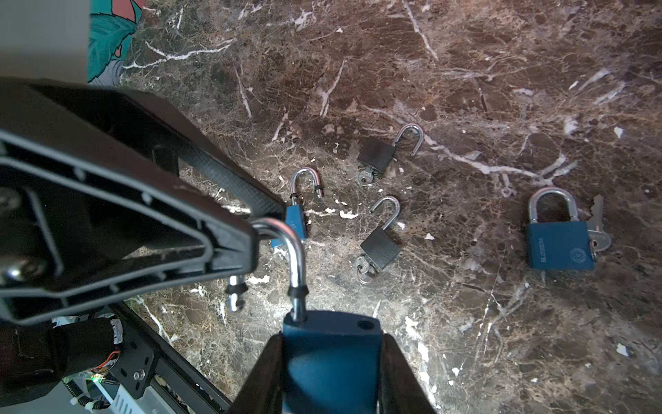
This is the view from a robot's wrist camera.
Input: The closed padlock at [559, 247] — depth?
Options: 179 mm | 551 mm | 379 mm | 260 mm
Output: 179 mm
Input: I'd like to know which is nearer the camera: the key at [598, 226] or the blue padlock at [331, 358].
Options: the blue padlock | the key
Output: the blue padlock
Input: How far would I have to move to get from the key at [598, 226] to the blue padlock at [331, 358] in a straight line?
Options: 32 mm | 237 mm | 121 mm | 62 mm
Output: 237 mm
